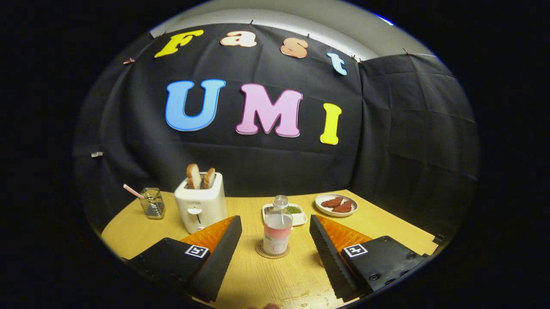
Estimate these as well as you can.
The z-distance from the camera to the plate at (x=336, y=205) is 55.4 cm.
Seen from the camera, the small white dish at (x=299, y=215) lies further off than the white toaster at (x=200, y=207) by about 19.4 cm.
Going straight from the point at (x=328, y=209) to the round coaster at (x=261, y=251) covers 35.4 cm.
